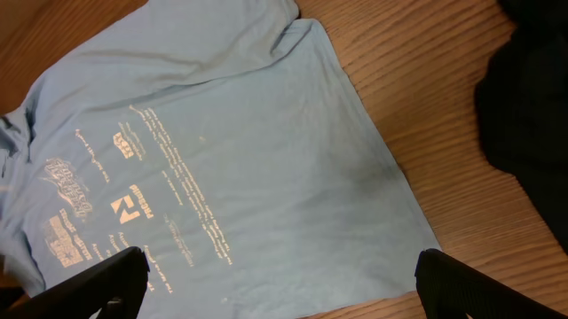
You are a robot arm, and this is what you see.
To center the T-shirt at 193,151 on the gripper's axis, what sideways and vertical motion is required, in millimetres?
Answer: 120 to the left and 81 down
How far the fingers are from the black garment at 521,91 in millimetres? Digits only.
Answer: 257
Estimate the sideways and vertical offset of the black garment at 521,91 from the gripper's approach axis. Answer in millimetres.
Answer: 195 to the right and 24 up
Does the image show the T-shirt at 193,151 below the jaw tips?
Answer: no
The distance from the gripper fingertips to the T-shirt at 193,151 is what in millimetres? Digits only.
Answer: 320
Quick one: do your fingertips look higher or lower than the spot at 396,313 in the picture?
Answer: higher
